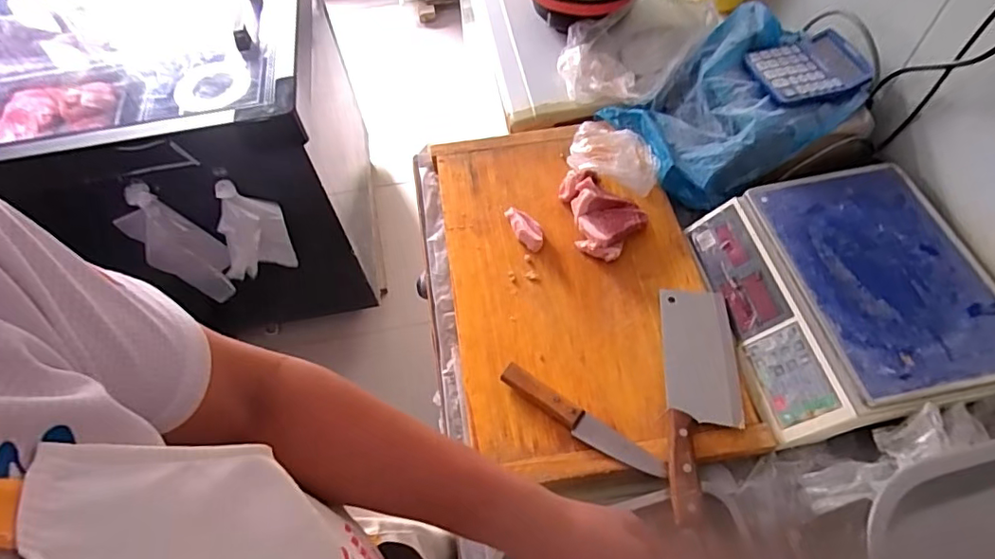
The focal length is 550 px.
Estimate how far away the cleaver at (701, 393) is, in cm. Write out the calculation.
Edge pixels: (686, 290), (698, 524)
Actual size ~ 28.9 cm
Size in pixels = sqrt((698 - 686)**2 + (524 - 290)**2) = 234 px
Distance = focal length * actual size / size in pixels = 550 * 28.9 / 234 = 67.9 cm
